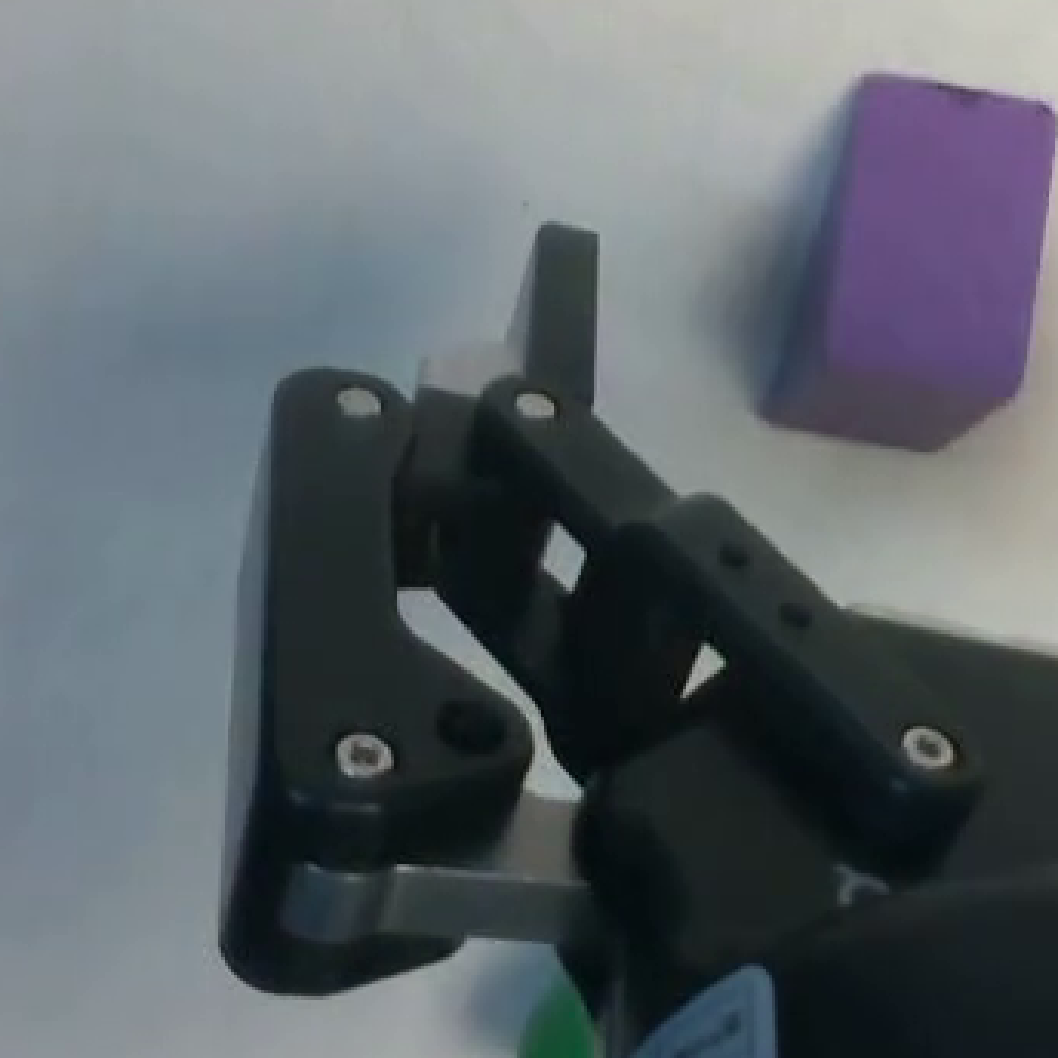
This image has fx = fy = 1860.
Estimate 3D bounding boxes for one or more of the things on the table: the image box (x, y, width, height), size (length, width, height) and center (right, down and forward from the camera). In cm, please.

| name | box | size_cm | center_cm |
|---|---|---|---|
| purple block | [763, 74, 295, 375] | [5.5, 2.9, 3.0] | [5.4, -3.4, 26.8] |

